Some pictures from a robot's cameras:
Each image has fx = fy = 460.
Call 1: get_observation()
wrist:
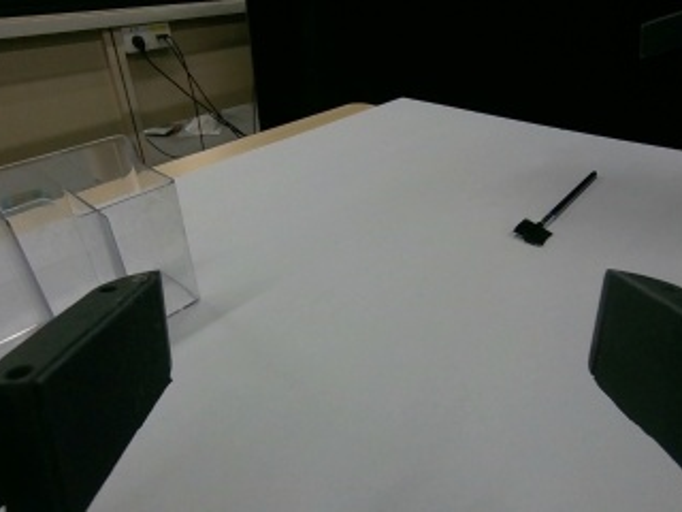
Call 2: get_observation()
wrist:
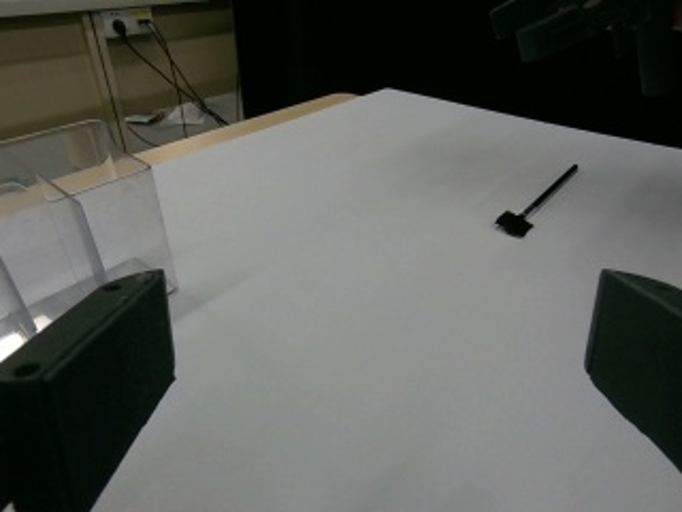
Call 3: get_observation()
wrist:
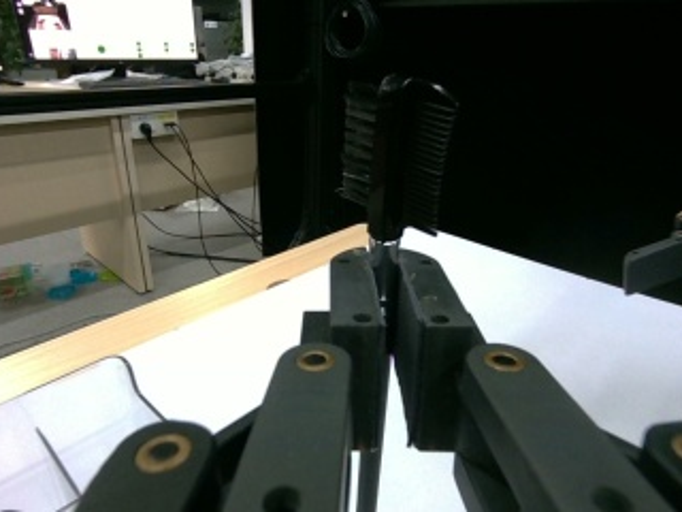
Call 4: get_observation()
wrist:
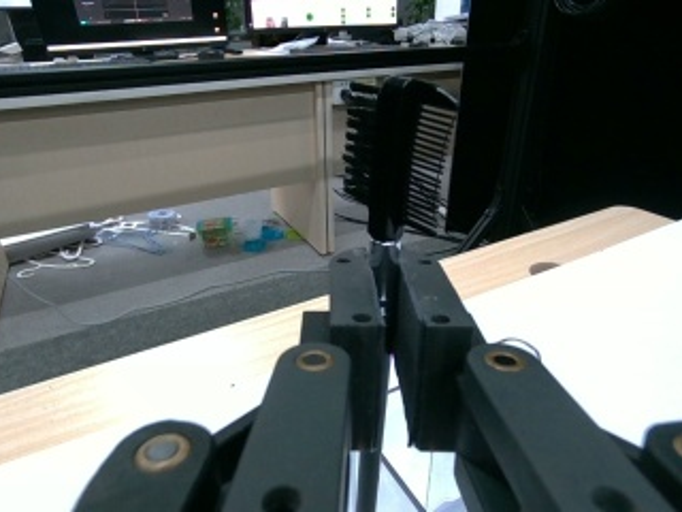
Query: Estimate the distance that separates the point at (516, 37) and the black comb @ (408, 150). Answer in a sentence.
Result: The distance is about 134.8 centimeters.
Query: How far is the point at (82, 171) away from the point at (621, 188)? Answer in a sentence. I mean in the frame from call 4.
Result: It's about 146.7 centimeters.
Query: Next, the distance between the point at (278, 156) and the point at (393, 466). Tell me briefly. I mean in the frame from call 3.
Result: roughly 125.7 centimeters
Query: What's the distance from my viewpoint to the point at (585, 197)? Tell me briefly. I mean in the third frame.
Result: Around 106.4 centimeters.
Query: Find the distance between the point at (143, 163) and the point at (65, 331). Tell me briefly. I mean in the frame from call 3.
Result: roughly 60.2 centimeters
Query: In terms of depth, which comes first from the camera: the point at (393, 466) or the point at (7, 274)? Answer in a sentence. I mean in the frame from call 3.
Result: Pretty sure it's the point at (393, 466).
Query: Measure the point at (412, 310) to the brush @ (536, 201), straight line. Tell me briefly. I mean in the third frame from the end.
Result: Roughly 18.7 centimeters.
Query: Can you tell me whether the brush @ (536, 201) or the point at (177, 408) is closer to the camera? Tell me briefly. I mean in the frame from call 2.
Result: The point at (177, 408), by the look of it.
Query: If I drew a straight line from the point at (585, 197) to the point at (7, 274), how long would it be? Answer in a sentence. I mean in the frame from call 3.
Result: The distance is about 187.1 centimeters.
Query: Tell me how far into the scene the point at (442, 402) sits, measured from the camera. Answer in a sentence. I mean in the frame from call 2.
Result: It's about 23.3 centimeters away.
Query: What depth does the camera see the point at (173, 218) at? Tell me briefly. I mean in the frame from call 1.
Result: 27.0 centimeters or so.
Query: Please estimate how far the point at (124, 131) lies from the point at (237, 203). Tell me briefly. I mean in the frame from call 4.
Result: Straight line: 95.0 centimeters.
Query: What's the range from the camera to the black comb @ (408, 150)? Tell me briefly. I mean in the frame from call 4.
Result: Depth: 11.5 centimeters.
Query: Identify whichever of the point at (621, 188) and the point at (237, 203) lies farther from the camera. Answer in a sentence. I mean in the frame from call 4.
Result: The point at (237, 203) sits farther back.
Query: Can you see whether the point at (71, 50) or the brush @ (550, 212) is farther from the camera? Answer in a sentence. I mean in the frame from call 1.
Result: I'd go with the point at (71, 50).
